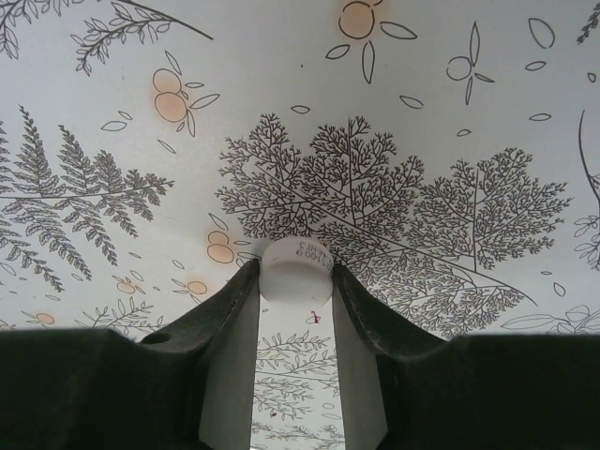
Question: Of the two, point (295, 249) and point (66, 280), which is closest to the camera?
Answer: Point (295, 249) is the nearer one.

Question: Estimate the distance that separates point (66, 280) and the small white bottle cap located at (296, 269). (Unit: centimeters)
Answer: Approximately 11 cm.

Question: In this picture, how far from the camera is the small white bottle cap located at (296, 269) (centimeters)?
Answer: Somewhere near 14 cm.

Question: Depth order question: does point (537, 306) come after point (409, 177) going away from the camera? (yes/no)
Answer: Yes

